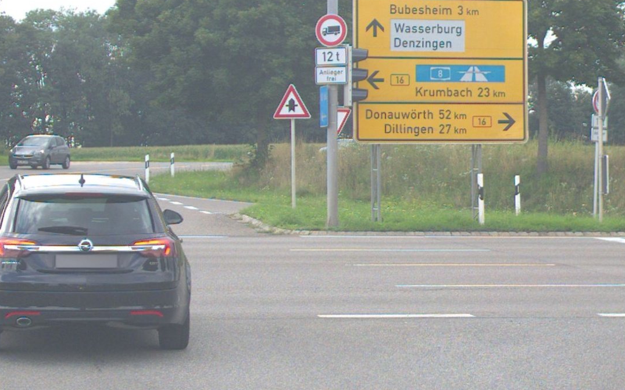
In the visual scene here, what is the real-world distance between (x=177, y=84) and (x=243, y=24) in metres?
3.43

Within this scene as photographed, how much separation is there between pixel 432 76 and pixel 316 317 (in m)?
18.3

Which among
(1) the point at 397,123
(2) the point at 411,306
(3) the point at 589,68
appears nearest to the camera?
(2) the point at 411,306

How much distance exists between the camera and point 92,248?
1585cm

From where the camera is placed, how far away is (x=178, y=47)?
220 ft

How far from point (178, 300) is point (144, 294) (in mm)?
284

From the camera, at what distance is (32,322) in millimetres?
15554

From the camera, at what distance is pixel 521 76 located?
38.2 m

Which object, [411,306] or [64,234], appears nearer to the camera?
[64,234]

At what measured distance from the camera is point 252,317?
792 inches

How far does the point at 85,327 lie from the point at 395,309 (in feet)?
18.3

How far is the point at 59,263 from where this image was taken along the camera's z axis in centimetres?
1574

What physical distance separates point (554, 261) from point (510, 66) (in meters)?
9.68

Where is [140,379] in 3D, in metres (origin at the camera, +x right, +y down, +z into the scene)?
(-1.28, 1.37, 14.93)

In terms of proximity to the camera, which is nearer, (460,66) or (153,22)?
(460,66)

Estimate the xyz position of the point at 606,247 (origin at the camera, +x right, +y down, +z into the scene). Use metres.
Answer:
(4.84, 0.86, 32.73)

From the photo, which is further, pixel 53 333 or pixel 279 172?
pixel 279 172

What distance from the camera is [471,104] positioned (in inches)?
1497

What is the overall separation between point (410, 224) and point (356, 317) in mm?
16648

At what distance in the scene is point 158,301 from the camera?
15786 mm

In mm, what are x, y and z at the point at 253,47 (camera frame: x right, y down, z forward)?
(-1908, -4803, 65163)

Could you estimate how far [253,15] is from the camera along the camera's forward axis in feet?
216

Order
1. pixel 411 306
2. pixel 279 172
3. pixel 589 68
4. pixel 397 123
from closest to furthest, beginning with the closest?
pixel 411 306
pixel 397 123
pixel 589 68
pixel 279 172
